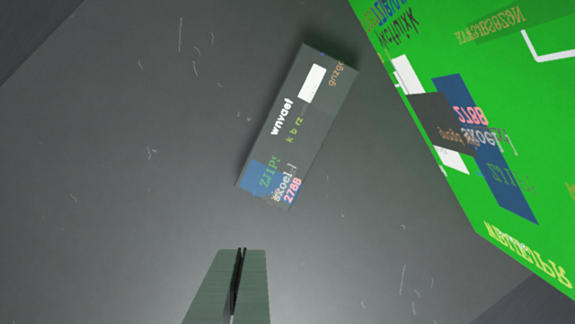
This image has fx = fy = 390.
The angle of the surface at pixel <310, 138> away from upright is 90°.
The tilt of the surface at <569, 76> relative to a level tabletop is 90°.
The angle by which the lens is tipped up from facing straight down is 8°.
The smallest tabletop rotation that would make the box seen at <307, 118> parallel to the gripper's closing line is 65°.
